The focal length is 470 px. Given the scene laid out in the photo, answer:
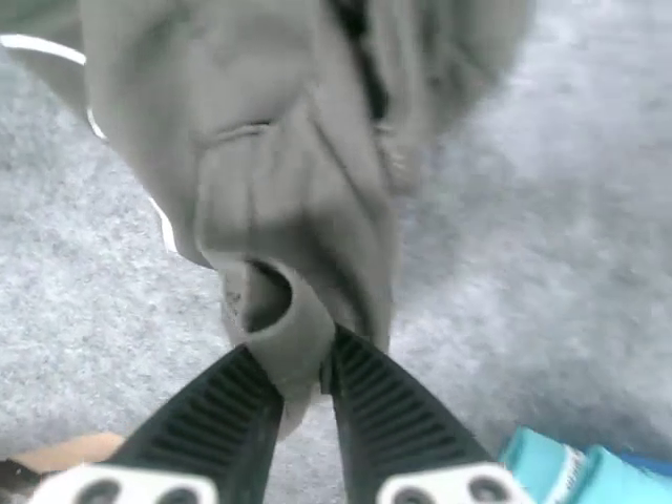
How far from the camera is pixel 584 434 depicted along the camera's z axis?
24.8 centimetres

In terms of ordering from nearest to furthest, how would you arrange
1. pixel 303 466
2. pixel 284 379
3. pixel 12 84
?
1. pixel 284 379
2. pixel 12 84
3. pixel 303 466

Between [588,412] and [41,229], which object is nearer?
[41,229]

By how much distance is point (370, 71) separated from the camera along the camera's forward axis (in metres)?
0.164

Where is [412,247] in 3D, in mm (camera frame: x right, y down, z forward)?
(29, -2, 204)

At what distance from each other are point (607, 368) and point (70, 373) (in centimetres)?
26.3

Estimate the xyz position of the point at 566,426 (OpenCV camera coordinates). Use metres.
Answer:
(0.114, 0.090, 0.246)

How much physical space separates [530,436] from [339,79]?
0.178m

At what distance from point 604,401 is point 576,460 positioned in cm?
4.1

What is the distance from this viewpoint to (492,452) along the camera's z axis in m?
0.255

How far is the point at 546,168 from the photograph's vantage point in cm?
18.9

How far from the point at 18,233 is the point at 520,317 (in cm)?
22.5

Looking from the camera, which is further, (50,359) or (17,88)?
(50,359)

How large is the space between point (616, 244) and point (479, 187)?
6.6cm

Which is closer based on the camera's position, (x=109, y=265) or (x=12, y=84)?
(x=12, y=84)

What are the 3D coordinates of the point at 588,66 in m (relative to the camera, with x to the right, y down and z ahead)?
(0.088, -0.067, 0.172)

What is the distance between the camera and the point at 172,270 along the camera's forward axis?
0.211m

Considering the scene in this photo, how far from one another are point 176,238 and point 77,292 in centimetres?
5.8

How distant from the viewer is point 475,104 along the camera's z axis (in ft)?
0.582

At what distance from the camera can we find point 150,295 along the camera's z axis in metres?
0.216

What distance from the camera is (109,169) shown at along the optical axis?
19.2 cm

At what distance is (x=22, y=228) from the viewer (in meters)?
0.203

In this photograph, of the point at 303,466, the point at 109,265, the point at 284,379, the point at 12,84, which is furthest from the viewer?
the point at 303,466
